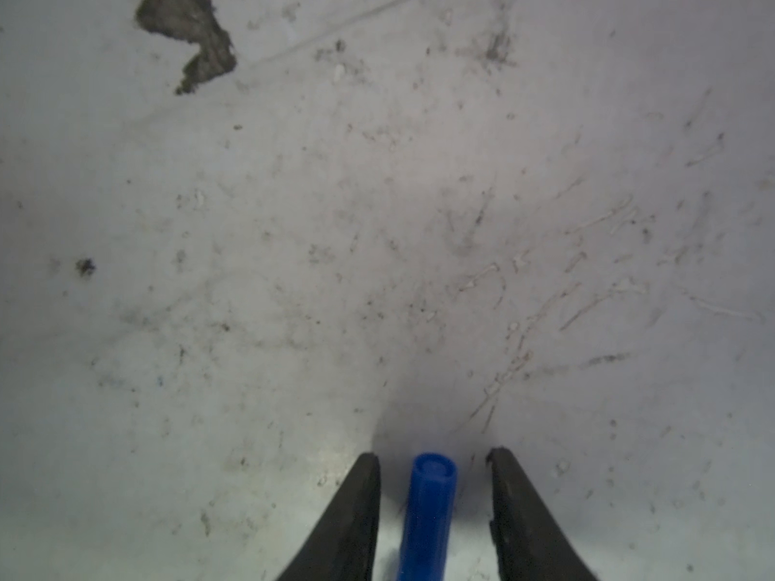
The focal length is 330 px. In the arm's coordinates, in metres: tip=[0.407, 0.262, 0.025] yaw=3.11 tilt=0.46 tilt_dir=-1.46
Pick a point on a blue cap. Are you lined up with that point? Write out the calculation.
Blue cap: at (427, 508)
Spot straight below the gripper: (433, 469)
Offset right in the image ≈ -0.001 m
Offset up in the image ≈ -0.006 m
Image right, in the arm's axes = (cos(yaw), sin(yaw)) = (cos(3.11), sin(3.11)) = (-1.000, 0.032)
Image up, in the arm's axes = (-sin(yaw), cos(yaw)) = (-0.032, -1.000)
Move = offset right × image right + offset up × image up = -0.001 × (-1.000, 0.032) + (-0.006) × (-0.032, -1.000) = (0.001, 0.006) m
Goal = tip + move = (0.407, 0.262) + (0.001, 0.006) = (0.408, 0.268) m
Distance to move = √(0.001² + 0.006²) = 0.006 m
Lined up (within 0.02 m)? 0.006 < 0.02, so yes
